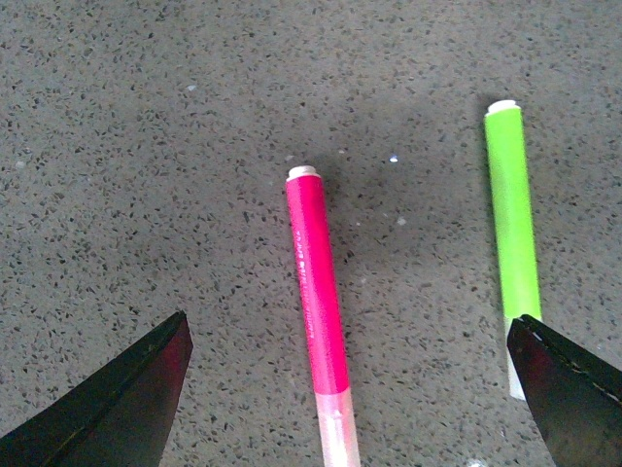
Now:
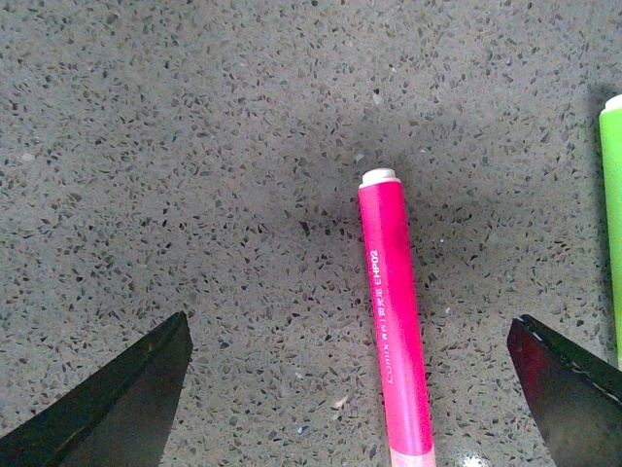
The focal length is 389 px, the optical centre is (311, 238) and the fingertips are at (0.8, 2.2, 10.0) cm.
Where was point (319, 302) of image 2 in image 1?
[257, 275]
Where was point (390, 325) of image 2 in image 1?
[311, 295]
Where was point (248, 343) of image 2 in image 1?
[200, 311]
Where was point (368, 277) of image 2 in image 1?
[295, 256]
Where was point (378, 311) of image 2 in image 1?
[302, 284]
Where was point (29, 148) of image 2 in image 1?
[21, 157]
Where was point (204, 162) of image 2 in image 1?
[163, 165]
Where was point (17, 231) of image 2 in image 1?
[11, 223]
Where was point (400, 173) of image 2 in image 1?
[323, 170]
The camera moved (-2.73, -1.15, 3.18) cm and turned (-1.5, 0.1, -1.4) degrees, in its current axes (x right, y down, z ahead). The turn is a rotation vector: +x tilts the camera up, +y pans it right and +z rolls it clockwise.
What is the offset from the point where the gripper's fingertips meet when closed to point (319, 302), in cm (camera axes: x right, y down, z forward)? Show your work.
Same point in image 1: (257, 275)
Lens distortion: small
Without the rotation = (257, 275) rotated by (1.5, -0.1, 1.4) degrees = (256, 263)
Parallax in x = 256 - 319 = -63 px
Pixels from centre = 256 - 311 = -55 px
Depth = (focal length * move right - pixels from centre * move ahead) / parallax = (389 * (-2.73) - (-55) * 3.18) / (-63) = (-1061.97 - (-174.9)) / (-63) = -887.07 / (-63) = 14.1 cm
Right of the camera = (x - centre x) * depth / focal length = (319 - 311) * 14.1 / 389 = 0.3 cm
Down from the camera = (y - centre y) * depth / focal length = (302 - 238) * 14.1 / 389 = 2.3 cm
From the fingertips = (right, down, depth) - fingertips = (0.3, 2.3, 14.1) - (0.8, 2.2, 10.0) = (-0.5, 0.1, 4.1) cm
Between the fingers? no
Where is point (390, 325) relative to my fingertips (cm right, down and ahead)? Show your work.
Same point in image 1: (311, 295)
Lens distortion: small
Without the rotation = (311, 295) rotated by (1.5, -0.1, 1.4) degrees = (309, 285)
Parallax in x = 309 - 390 = -81 px
Pixels from centre = 309 - 311 = -2 px
Depth = (focal length * move right - pixels from centre * move ahead) / parallax = (389 * (-2.73) - (-2) * 3.18) / (-81) = (-1061.97 - (-6.36)) / (-81) = -1055.61 / (-81) = 13.0 cm
Right of the camera = (x - centre x) * depth / focal length = (390 - 311) * 13.0 / 389 = 2.6 cm
Down from the camera = (y - centre y) * depth / focal length = (325 - 238) * 13.0 / 389 = 2.9 cm
From the fingertips = (right, down, depth) - fingertips = (2.6, 2.9, 13.0) - (0.8, 2.2, 10.0) = (1.8, 0.7, 3.0) cm
Between the fingers? no
